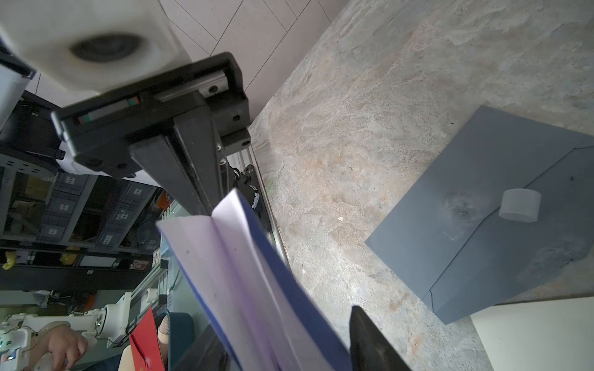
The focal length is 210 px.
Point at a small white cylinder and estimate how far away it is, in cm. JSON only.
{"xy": [520, 209], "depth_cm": 21.6}
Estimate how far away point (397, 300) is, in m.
0.267
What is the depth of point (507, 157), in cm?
23.4
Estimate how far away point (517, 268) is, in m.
0.207
